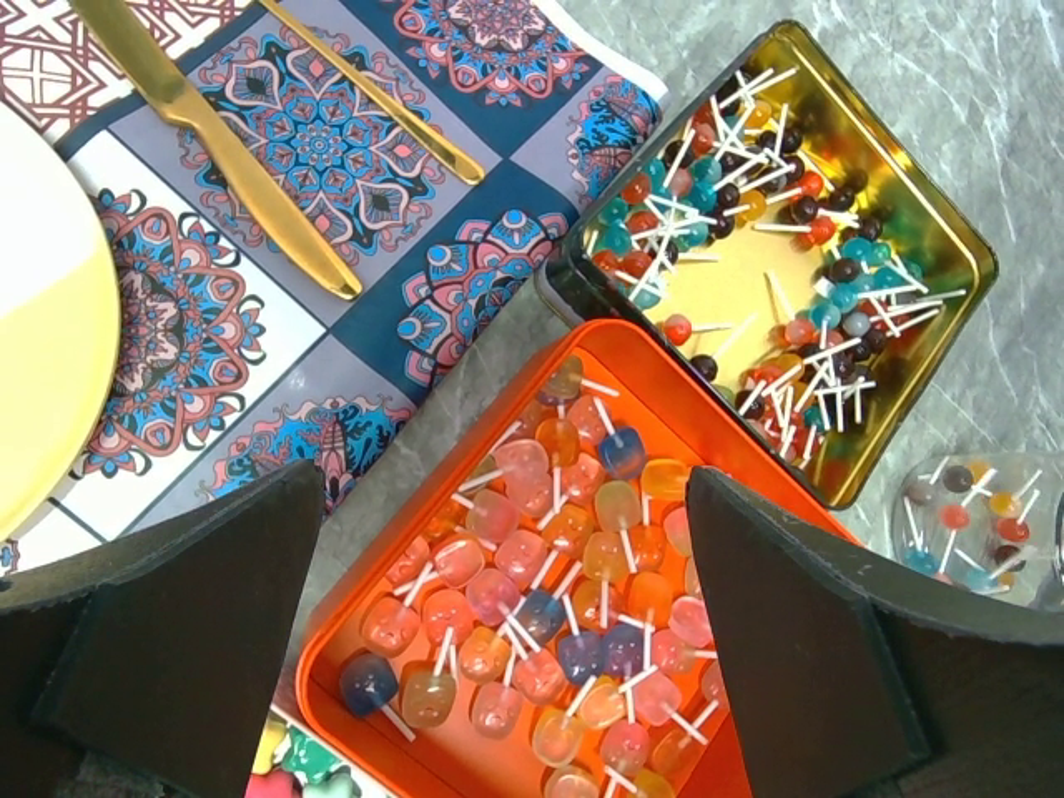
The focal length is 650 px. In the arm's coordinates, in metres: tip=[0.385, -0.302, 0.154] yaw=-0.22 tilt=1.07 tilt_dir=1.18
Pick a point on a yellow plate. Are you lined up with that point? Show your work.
Yellow plate: pixel (60, 323)
Going straight down, the gripper lands at: (441, 490)
Gap right in the picture ≈ -0.138 m
Gap up in the picture ≈ 0.059 m
Picture right, in the arm's axes = (cos(yaw), sin(yaw)) = (cos(-0.22), sin(-0.22)) = (0.976, -0.218)
Picture up, in the arm's axes = (-sin(yaw), cos(yaw)) = (0.218, 0.976)
Move = gap right · picture right + gap up · picture up = -0.138 · (0.976, -0.218) + 0.059 · (0.218, 0.976) = (-0.122, 0.088) m
Target = tip + move = (0.385, -0.302) + (-0.122, 0.088) = (0.263, -0.214) m
Length of the move = √((-0.122)² + 0.088²) = 0.150 m
Lined up (within 0.02 m)? 0.150 ≥ 0.02, so no
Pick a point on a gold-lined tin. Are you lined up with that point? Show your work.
Gold-lined tin: pixel (848, 140)
Going straight down, the gripper lands at: (441, 490)
Gap right in the picture ≈ 0.205 m
Gap up in the picture ≈ 0.182 m
Picture right, in the arm's axes = (cos(yaw), sin(yaw)) = (cos(-0.22), sin(-0.22)) = (0.976, -0.218)
Picture up, in the arm's axes = (-sin(yaw), cos(yaw)) = (0.218, 0.976)
Move = gap right · picture right + gap up · picture up = 0.205 · (0.976, -0.218) + 0.182 · (0.218, 0.976) = (0.240, 0.133) m
Target = tip + move = (0.385, -0.302) + (0.240, 0.133) = (0.625, -0.169) m
Length of the move = √(0.240² + 0.133²) = 0.274 m
Lined up (within 0.02 m)? 0.274 ≥ 0.02, so no
